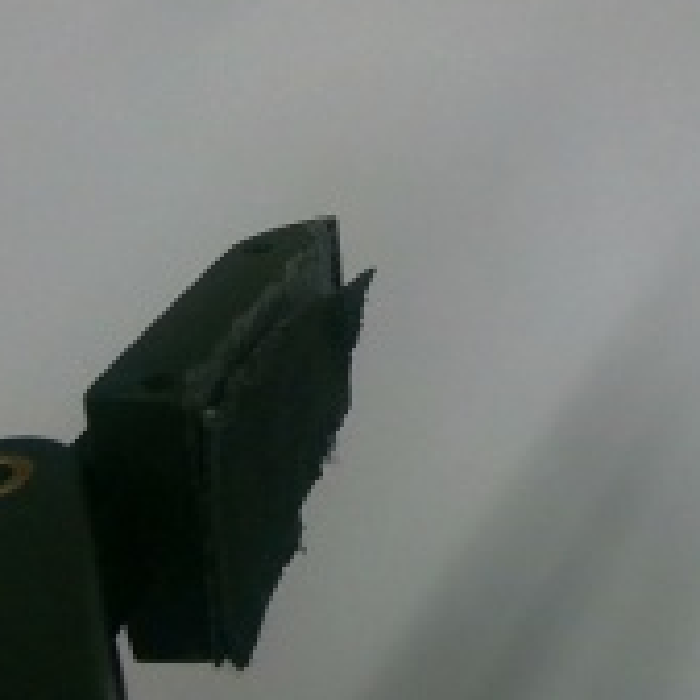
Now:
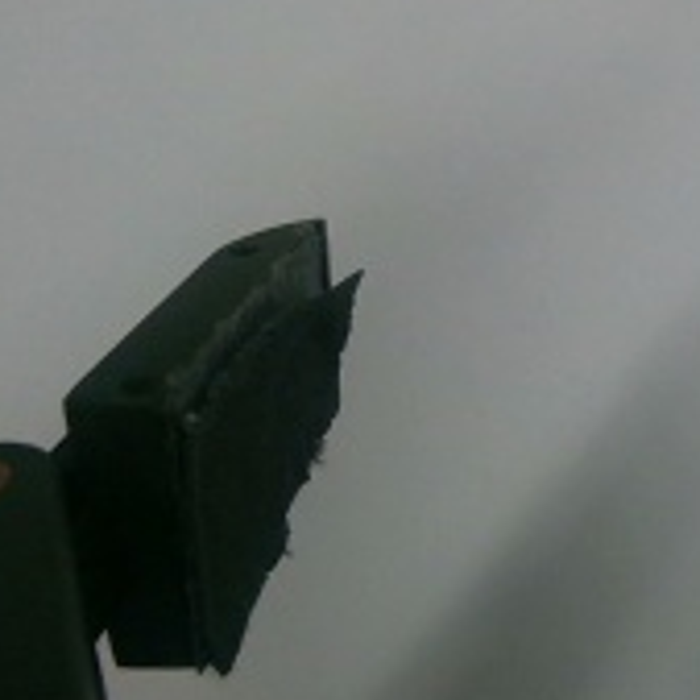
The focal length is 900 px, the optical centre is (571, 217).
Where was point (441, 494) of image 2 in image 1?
[303, 610]
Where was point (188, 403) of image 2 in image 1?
on the gripper
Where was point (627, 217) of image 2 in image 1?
[483, 313]
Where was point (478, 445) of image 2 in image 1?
[339, 556]
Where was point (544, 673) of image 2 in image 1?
out of view
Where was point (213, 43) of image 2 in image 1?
[66, 165]
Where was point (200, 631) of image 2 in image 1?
on the gripper
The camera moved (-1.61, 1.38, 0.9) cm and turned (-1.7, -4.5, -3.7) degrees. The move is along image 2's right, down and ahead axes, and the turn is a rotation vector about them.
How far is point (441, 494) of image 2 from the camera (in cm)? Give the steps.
In image 1: (303, 610)
Lens distortion: small
Corrected for the turn = (303, 610) rotated by (1.7, 4.5, 3.7) degrees = (358, 556)
Shift in x = 358 − 441 = -83 px
Pixels from centre = 358 − 571 = -213 px
Depth = (focal length × move right − pixels from centre × move ahead) ÷ shift = (900 × (-1.61) − (-213) × 0.9) ÷ (-83) = (-1449 − (-191.7)) ÷ (-83) = -1257.3 ÷ (-83) = 15.1 cm
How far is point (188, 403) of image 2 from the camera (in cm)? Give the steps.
In image 1: it moves with the camera, so can't triangulate
Depth by eye ≈ 6.6 cm
